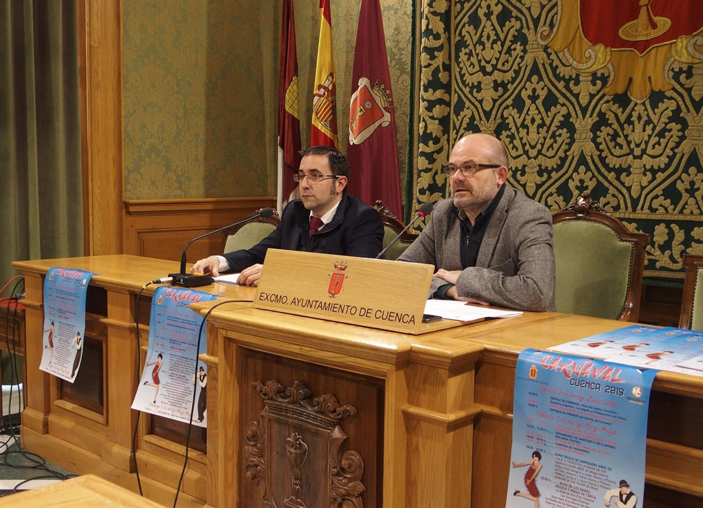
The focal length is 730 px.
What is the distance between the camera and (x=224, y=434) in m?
1.85

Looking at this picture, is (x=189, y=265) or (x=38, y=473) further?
(x=189, y=265)

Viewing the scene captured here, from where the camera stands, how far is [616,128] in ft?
11.0

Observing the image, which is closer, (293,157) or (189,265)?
(189,265)

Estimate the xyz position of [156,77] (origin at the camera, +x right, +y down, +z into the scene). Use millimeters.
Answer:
(-1193, -1080, 4457)

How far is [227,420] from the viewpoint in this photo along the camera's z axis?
185 cm

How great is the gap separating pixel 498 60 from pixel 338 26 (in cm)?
129

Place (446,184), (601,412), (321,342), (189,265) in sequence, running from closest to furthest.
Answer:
(601,412)
(321,342)
(189,265)
(446,184)

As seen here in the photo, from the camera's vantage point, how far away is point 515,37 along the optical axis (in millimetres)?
3635

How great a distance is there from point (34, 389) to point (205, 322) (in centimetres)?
121

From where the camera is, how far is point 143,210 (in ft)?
14.5

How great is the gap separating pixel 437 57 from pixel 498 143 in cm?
159

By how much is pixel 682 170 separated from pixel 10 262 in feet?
11.4

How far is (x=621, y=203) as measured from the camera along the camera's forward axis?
3350 mm

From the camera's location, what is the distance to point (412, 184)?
415cm

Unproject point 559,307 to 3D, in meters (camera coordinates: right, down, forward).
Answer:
(0.80, 0.21, 2.79)

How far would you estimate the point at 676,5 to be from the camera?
10.3 ft

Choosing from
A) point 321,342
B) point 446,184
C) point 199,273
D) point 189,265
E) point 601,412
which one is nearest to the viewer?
point 601,412

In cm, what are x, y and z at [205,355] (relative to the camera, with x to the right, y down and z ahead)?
(-39, 27, 195)

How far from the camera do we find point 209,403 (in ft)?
6.37

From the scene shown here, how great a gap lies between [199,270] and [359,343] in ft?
4.34

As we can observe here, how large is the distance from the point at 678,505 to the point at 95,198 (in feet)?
12.0

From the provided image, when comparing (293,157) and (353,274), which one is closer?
(353,274)
